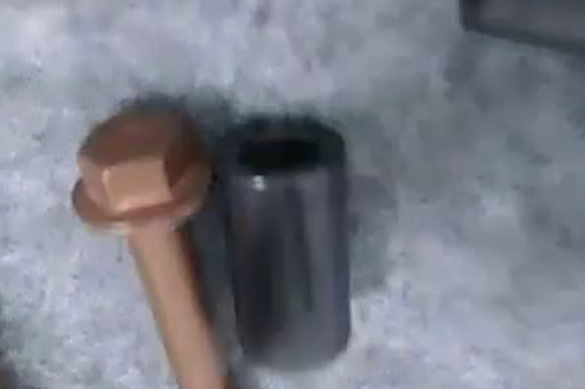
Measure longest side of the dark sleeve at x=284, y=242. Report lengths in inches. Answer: 1.5 in
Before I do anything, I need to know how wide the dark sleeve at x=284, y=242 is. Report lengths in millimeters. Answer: 17 mm
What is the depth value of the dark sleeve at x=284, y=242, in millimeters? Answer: 124 mm
